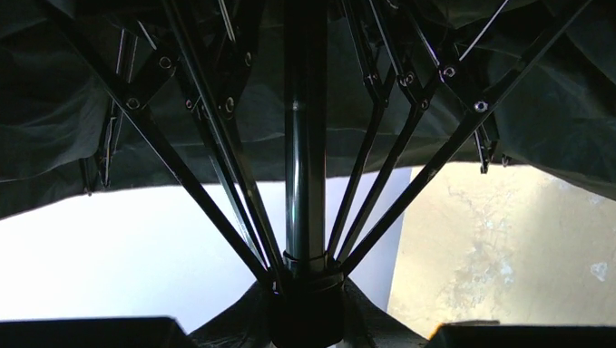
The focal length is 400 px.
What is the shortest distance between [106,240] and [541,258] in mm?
560

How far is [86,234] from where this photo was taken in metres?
0.552

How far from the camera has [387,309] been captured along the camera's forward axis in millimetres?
682

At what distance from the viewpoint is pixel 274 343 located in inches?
4.43

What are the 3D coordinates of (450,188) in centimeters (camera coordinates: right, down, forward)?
(21.2, 2.2, 58.0)

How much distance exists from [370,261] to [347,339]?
610mm

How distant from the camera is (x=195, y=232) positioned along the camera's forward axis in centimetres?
59.7

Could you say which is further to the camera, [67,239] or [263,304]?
[67,239]

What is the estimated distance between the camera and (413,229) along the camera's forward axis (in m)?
0.653

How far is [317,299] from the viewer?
115 millimetres

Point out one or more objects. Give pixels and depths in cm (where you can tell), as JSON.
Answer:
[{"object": "runner", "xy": [307, 296], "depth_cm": 11.5}, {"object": "black ribs", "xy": [195, 140]}]

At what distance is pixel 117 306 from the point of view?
57.0cm

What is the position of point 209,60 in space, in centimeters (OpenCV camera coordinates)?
(-2.5, -2.9, 10.0)

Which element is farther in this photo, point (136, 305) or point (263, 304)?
point (136, 305)

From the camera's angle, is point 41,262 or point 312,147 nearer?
point 312,147

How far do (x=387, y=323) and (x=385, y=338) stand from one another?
1.2 centimetres

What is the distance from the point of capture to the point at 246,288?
0.627 meters

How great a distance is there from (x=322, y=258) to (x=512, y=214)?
43.0 centimetres
